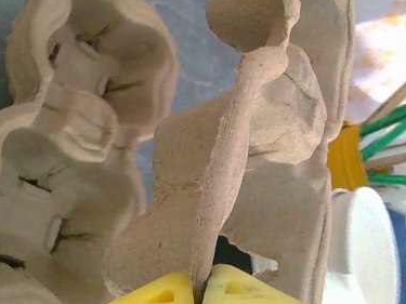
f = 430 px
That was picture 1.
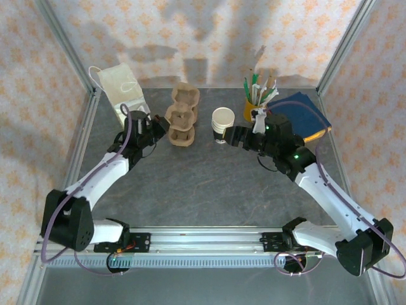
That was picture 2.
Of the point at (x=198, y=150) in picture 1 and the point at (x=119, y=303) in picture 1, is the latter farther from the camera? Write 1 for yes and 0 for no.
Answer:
0
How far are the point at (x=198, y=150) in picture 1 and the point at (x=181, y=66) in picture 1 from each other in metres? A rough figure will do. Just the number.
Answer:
0.31
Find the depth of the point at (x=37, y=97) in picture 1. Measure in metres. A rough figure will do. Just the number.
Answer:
0.22
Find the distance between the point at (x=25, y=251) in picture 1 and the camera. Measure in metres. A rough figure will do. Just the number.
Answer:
0.24
